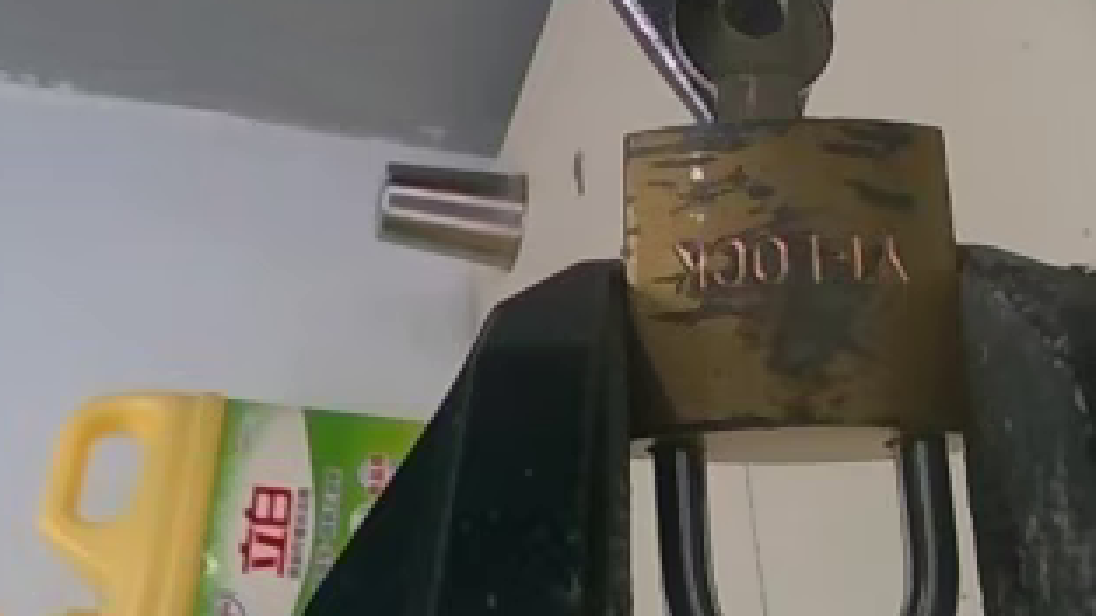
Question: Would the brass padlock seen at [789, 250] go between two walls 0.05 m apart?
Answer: yes

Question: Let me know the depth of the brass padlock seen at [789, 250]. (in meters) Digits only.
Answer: 0.094

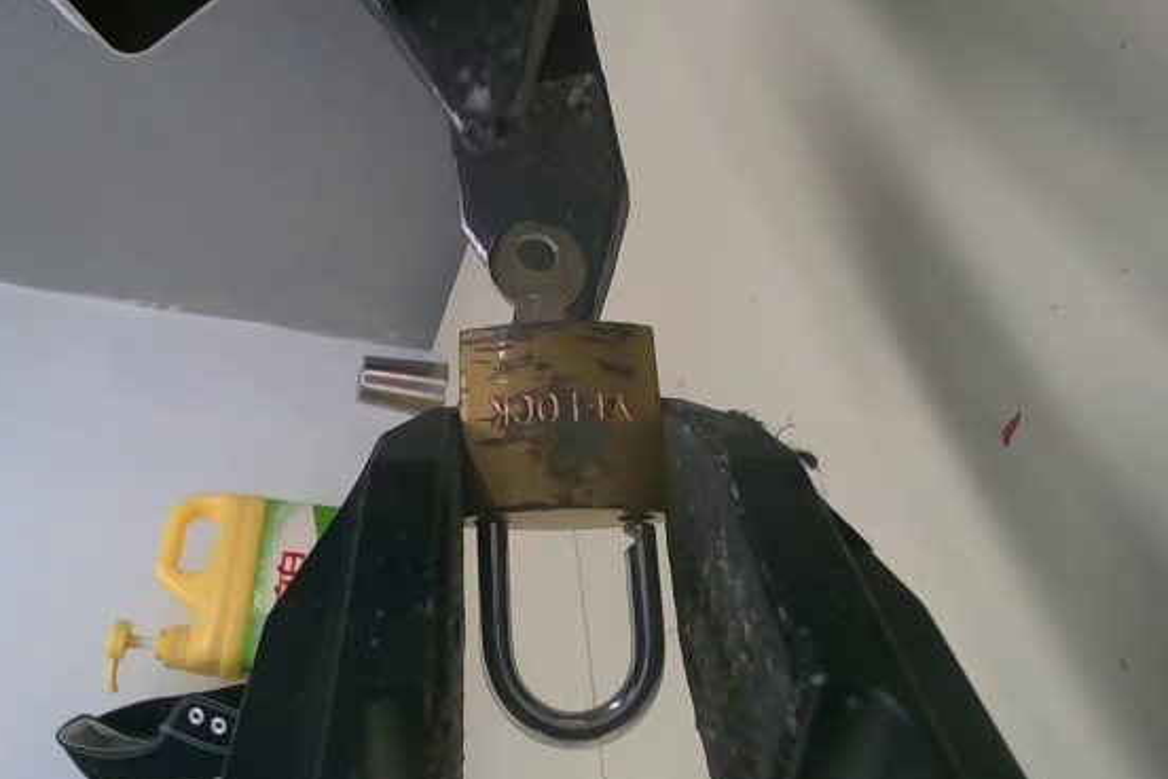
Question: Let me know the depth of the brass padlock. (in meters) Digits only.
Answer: 0.097

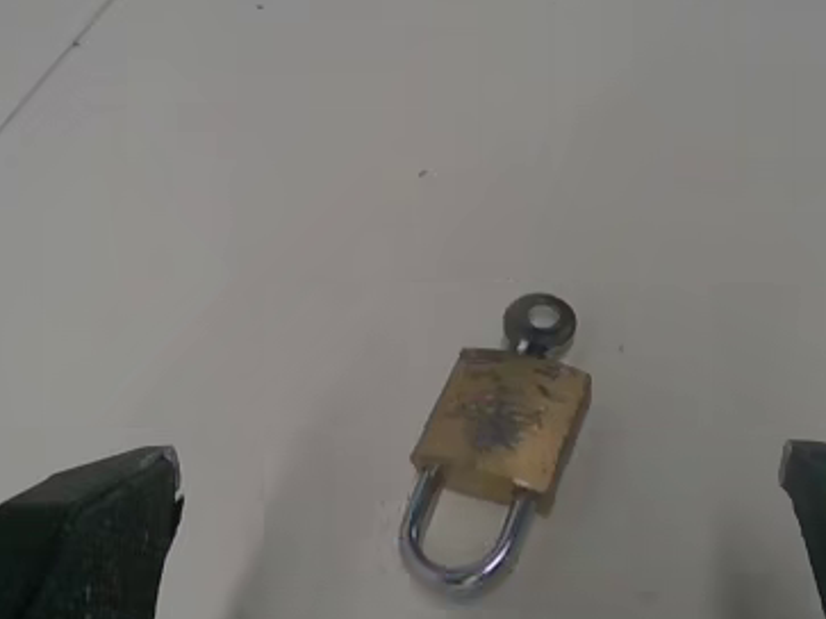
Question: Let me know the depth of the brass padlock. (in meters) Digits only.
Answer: 0.139

